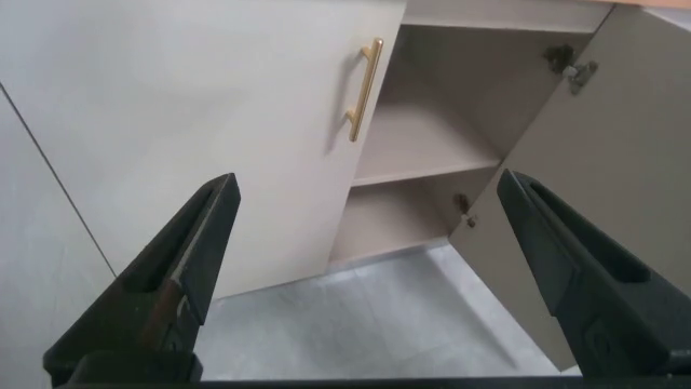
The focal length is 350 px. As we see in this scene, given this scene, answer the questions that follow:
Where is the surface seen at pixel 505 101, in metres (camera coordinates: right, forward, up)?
(0.339, 0.737, 0.205)

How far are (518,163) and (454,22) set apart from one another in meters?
0.406

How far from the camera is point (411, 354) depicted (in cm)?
88.5

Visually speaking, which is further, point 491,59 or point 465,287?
point 465,287

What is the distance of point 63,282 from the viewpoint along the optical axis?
18.10 inches

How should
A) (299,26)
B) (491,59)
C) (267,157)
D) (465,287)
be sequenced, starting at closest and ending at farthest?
(299,26) → (267,157) → (491,59) → (465,287)

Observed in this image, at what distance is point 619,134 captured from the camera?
56.3cm

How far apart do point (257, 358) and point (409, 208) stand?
21.89 inches

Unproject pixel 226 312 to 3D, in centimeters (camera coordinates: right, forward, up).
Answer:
(-28.8, 85.4, -27.8)

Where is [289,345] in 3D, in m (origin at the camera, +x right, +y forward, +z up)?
(-0.131, 0.840, -0.351)

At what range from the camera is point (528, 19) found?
465 millimetres

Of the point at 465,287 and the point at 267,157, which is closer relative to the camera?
the point at 267,157

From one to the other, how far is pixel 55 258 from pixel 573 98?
2.690 ft

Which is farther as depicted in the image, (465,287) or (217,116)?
(465,287)

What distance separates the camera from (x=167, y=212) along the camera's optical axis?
1.578 ft

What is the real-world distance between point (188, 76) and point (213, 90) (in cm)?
2.8

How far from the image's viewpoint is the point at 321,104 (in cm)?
44.0

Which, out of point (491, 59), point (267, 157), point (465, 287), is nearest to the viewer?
point (267, 157)

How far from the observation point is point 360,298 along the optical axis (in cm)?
95.3

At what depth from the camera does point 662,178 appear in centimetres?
53.7

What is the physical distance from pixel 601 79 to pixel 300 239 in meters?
0.584

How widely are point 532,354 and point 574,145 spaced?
2.068 ft

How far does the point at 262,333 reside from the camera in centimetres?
84.5
